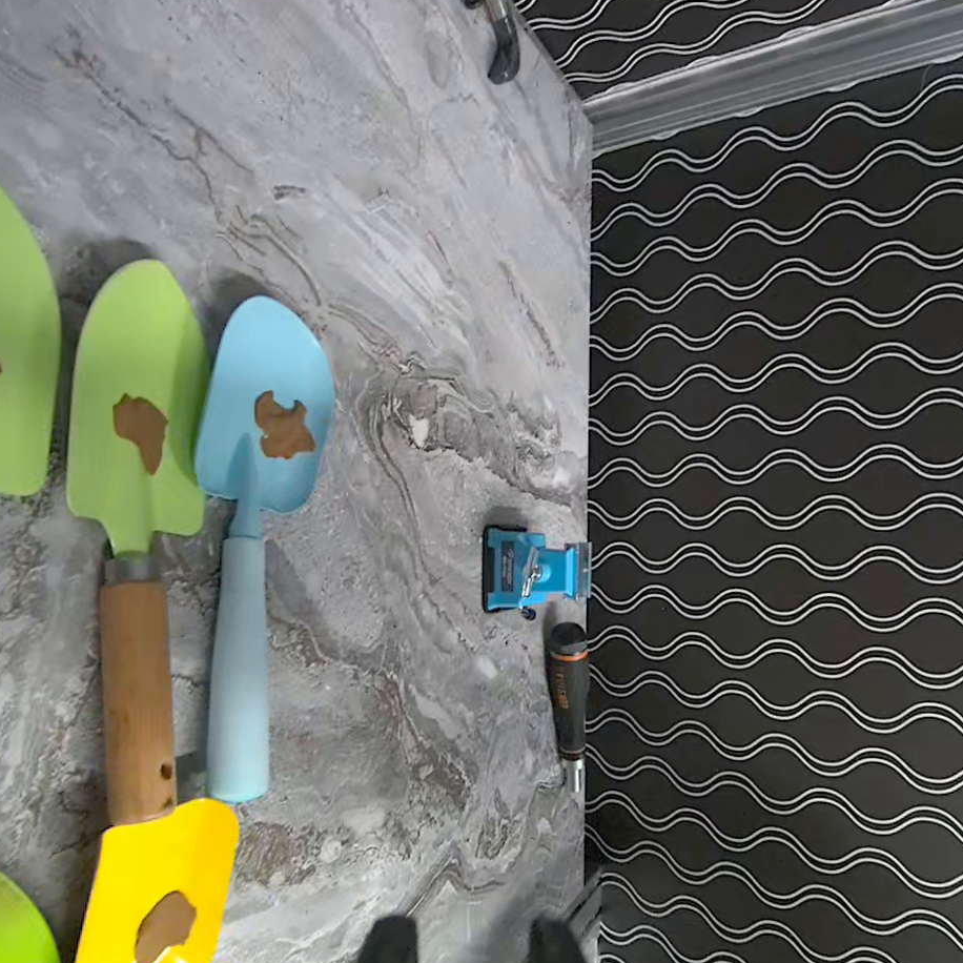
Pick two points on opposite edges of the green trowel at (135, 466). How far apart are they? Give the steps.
Physical span ≈ 19.1 cm
Opposite edges: (124, 825), (142, 260)
Span in pixels = √((142 − 124)² + (825 − 260)²) = 565 px
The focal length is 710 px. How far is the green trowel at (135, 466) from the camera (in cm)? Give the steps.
Depth = focal length × physical span / span in pixels = 710 × 19.1 / 565 = 24.0 cm
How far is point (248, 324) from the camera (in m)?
0.300
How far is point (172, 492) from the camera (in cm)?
28.6
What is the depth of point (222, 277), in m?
0.306
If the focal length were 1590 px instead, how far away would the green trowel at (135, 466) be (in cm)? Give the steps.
Depth = focal length × physical span / span in pixels = 1590 × 19.1 / 565 = 53.8 cm
